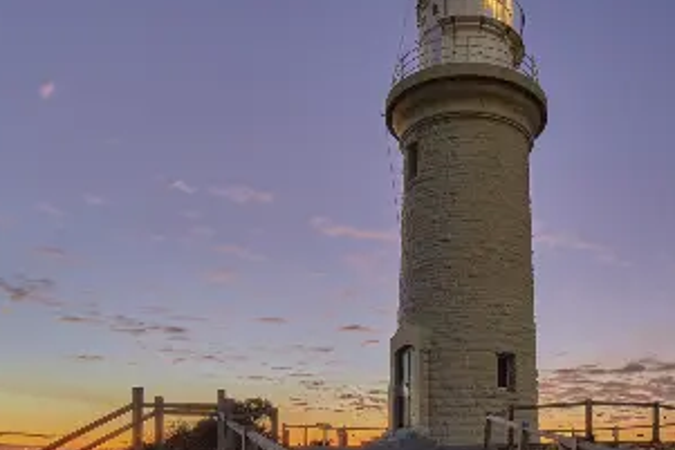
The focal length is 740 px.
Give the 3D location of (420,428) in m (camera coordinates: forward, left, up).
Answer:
(19.13, -2.21, -5.37)

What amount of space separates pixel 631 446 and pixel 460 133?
9.61 metres

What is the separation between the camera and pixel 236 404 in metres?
17.5

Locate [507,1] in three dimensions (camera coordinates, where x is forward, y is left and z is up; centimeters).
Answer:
(2312, -539, 701)

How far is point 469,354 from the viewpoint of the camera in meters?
19.0

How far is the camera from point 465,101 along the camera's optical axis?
2074 centimetres

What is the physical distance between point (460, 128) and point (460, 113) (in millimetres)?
436

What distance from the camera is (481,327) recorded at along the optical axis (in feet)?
62.9

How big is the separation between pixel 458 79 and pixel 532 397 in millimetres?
9122

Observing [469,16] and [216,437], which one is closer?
[216,437]

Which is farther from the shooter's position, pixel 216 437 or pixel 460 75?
pixel 460 75

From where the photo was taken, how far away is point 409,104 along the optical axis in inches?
869

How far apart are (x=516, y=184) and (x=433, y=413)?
6821 mm

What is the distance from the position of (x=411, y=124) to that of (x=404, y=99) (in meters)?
0.75

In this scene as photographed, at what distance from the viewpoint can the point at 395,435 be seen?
19.7 m

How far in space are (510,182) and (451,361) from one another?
5.35 m

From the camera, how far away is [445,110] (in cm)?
2090

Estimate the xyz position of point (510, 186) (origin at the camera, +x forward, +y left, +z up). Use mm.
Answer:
(20475, -4891, 1093)

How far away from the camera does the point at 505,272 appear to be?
64.8ft

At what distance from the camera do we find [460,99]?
20.8m
